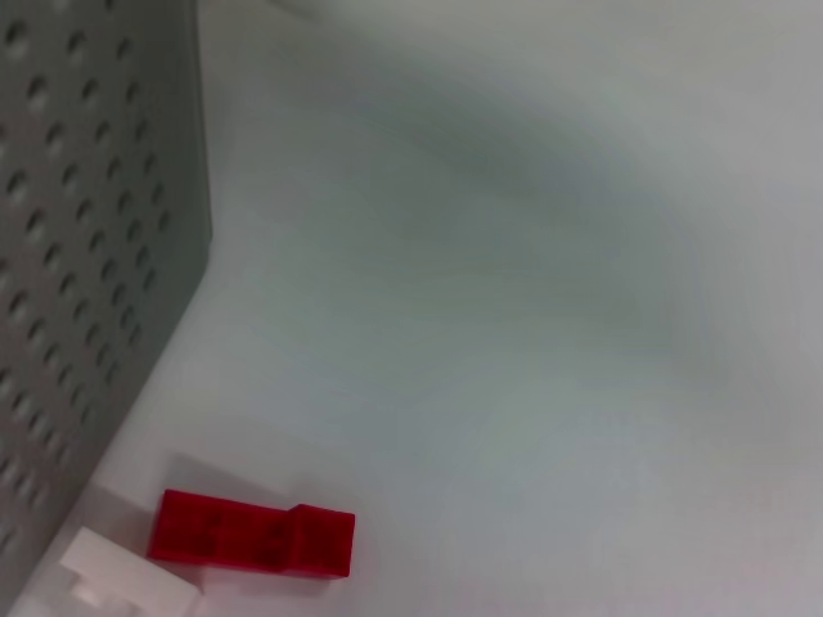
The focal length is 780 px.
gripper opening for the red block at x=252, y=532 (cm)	1.5
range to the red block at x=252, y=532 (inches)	7.6
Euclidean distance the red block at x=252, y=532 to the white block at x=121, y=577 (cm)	3.1
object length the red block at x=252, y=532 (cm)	4.8
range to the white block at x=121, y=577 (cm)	18.0
